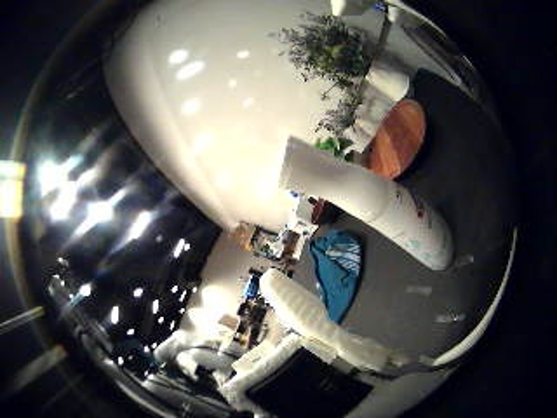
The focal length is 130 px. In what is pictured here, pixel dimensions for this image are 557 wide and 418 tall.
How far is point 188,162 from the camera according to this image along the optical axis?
1623 mm

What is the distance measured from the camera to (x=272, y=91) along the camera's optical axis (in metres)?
0.57

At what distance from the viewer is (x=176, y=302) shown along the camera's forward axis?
3.51m

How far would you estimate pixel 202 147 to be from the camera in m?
1.20

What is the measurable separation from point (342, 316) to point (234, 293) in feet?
19.03

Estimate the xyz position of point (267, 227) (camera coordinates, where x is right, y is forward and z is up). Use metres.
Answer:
(-0.199, 2.569, -0.407)

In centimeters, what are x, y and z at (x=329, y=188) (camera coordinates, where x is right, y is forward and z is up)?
(4.4, 10.7, 1.5)

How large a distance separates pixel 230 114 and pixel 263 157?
427 millimetres

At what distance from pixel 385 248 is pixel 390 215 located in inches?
8.26

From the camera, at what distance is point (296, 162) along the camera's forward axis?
99 millimetres

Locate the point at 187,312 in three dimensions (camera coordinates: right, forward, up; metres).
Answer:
(-3.891, 3.916, -4.580)

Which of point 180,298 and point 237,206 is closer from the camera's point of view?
point 237,206

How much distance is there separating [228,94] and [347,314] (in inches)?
45.68

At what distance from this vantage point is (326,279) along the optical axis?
37.6cm

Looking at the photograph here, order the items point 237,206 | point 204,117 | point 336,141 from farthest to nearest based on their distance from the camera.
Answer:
point 237,206
point 204,117
point 336,141

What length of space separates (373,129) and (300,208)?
0.61 metres

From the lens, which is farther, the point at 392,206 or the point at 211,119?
the point at 211,119

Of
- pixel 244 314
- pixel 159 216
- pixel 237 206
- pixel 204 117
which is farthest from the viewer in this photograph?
pixel 244 314

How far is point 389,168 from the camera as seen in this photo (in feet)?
0.85

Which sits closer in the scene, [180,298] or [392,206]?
[392,206]

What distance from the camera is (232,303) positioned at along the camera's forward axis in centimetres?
439.9

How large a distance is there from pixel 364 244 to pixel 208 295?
249.93 inches

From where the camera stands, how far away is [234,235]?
8.672ft
